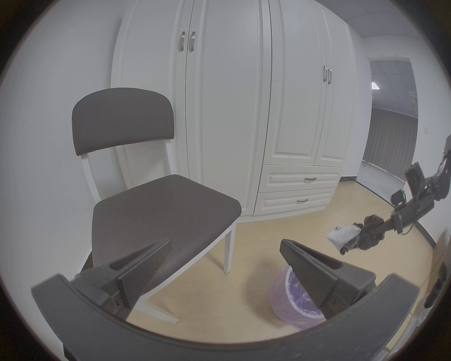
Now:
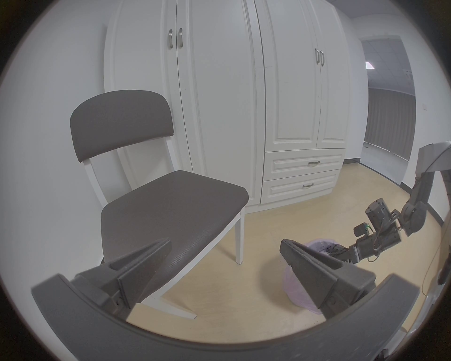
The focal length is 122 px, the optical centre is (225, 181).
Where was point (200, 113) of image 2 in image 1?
[203, 119]
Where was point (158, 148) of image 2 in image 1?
[157, 150]
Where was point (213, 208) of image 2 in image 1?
[205, 219]
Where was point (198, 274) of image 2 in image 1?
[184, 279]
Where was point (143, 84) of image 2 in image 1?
[149, 83]
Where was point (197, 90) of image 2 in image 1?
[202, 96]
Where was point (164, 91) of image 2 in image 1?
[169, 93]
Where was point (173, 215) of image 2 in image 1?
[165, 222]
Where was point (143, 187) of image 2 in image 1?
[137, 187]
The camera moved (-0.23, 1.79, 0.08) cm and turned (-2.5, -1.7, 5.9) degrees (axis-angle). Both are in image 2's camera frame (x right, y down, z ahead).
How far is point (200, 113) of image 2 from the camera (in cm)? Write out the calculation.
Match in image 1: (203, 119)
Lens distortion: too large to triangulate
Depth by eye ≈ 51.0 cm
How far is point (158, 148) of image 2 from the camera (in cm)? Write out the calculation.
Match in image 1: (157, 150)
Lens distortion: too large to triangulate
Depth by eye ≈ 54.4 cm
